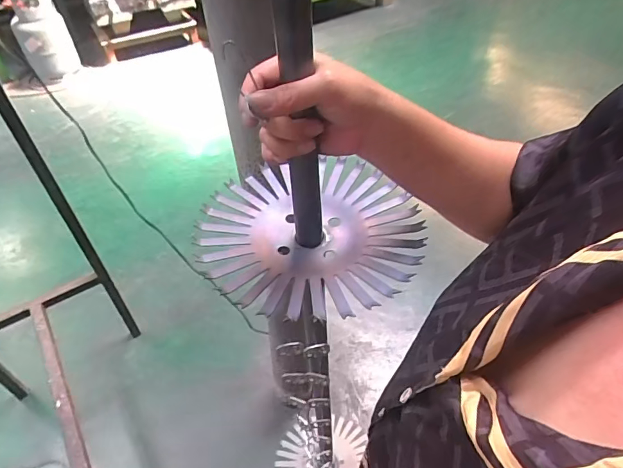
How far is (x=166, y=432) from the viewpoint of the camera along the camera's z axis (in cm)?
130.3

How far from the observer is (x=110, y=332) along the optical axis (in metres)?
1.59

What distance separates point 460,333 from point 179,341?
1325 millimetres

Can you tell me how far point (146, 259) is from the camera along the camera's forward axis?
5.876 feet

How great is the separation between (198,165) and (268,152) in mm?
1976

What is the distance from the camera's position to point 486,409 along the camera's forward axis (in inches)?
9.21

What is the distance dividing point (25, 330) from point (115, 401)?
392 millimetres

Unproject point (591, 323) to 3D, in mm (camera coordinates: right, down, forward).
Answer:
(144, 46, 224)

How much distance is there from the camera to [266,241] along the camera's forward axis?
40.8 centimetres

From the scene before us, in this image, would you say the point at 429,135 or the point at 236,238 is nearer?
the point at 429,135

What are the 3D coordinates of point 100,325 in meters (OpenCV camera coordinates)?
(-0.776, 0.336, 1.598)

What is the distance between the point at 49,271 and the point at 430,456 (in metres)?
1.99

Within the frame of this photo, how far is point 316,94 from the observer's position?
0.29m

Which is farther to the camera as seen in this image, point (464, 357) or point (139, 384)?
point (139, 384)

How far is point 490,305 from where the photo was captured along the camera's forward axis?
0.30m

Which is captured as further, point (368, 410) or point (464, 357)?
point (368, 410)

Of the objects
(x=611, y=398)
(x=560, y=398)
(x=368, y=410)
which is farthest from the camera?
(x=368, y=410)

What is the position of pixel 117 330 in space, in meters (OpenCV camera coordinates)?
(-0.713, 0.355, 1.594)

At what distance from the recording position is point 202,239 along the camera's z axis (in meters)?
0.40

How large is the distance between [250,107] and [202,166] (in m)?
2.02

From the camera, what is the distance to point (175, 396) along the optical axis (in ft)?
4.47

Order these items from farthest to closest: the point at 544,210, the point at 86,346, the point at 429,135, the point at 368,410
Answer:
the point at 86,346 → the point at 368,410 → the point at 429,135 → the point at 544,210

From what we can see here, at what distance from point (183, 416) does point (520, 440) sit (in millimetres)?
1326
